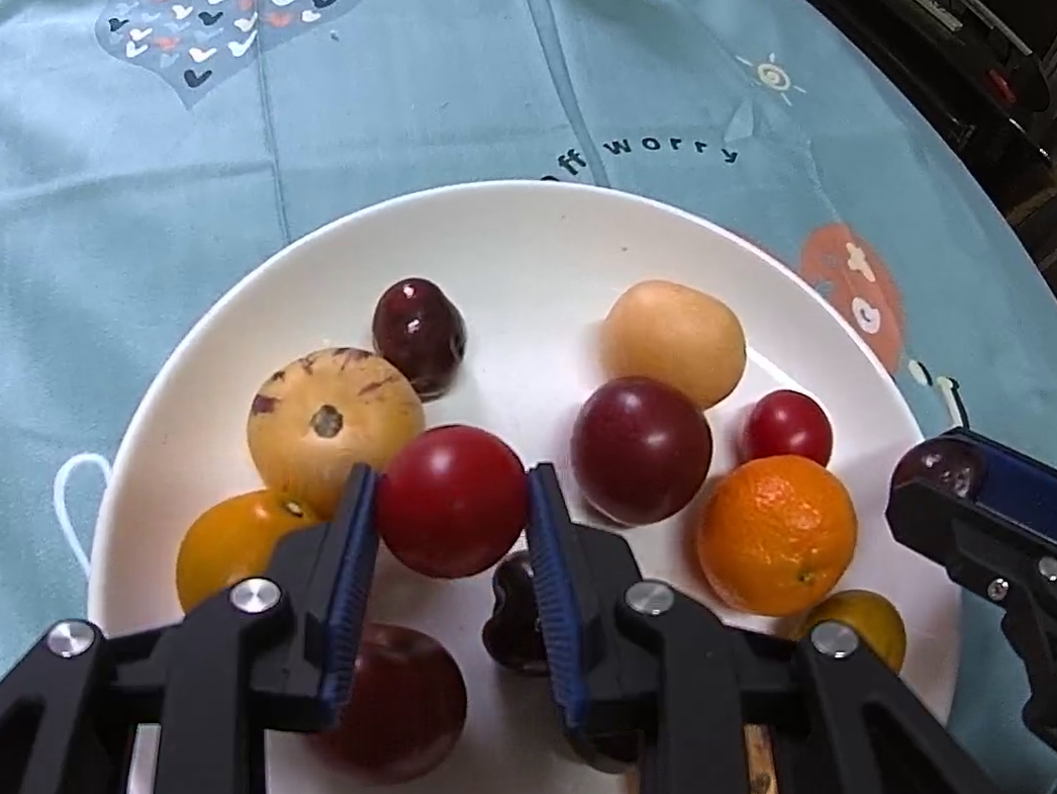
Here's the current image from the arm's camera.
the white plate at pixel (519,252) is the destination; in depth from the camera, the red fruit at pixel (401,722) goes farther
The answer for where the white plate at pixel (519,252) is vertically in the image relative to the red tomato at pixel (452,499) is up.
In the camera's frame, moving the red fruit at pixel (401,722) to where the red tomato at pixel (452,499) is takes 0.010 meters to the right, 0.051 meters up and 0.002 meters back.
